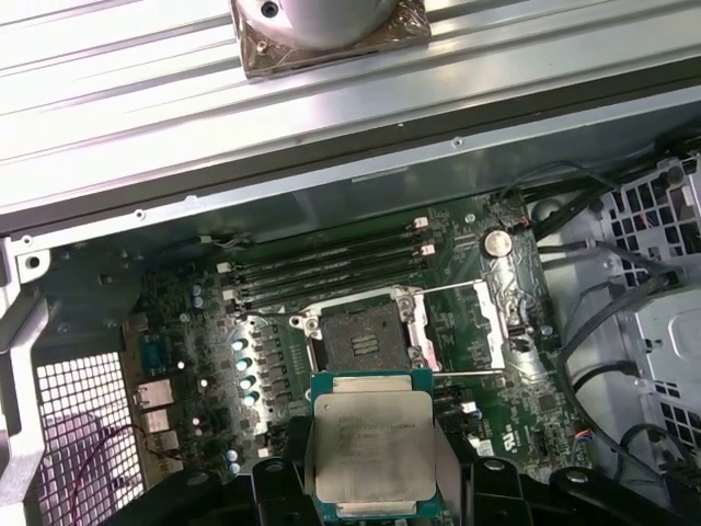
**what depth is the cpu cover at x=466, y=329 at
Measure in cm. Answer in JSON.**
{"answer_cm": 32.3}

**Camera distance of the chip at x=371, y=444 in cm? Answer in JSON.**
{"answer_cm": 15.4}

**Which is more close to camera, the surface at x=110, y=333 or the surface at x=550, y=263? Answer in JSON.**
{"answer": "surface at x=110, y=333"}

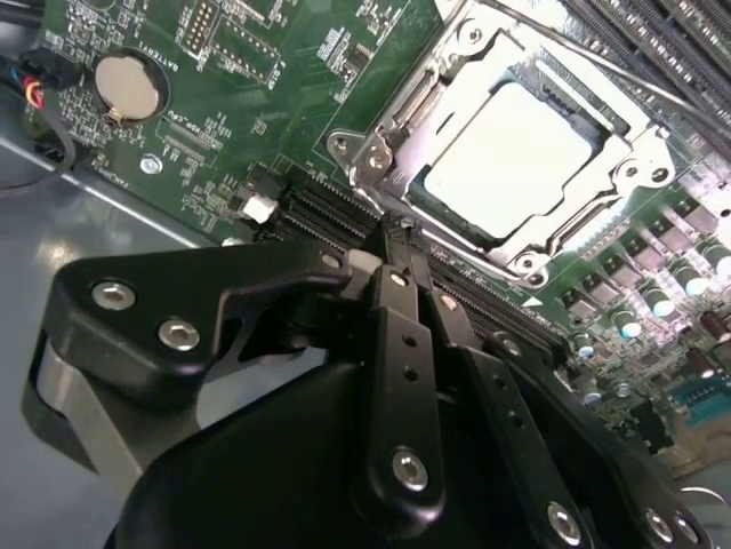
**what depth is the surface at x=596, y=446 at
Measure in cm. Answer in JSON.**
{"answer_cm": 9.1}

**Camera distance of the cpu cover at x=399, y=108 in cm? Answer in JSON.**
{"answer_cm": 14.1}

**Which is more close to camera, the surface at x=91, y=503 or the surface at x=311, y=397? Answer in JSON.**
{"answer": "surface at x=311, y=397"}

